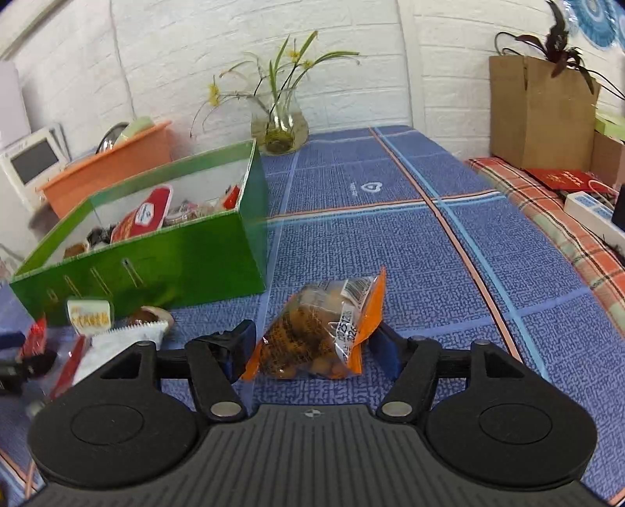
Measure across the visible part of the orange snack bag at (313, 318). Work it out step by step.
Physical size ≈ 4.1 cm
Opposite edges: (313, 283), (314, 374)
Apparent size = √((314 − 313)² + (374 − 283)²) = 91 px
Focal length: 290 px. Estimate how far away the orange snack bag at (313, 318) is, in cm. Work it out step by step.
Distance from the camera = focal length × physical size / apparent size = 290 × 4.1 / 91 = 13.1 cm
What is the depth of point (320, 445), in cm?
4.7
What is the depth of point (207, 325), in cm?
19.2
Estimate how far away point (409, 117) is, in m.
0.592
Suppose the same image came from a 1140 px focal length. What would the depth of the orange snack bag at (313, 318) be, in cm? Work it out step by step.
Distance from the camera = focal length × physical size / apparent size = 1140 × 4.1 / 91 = 51.4 cm
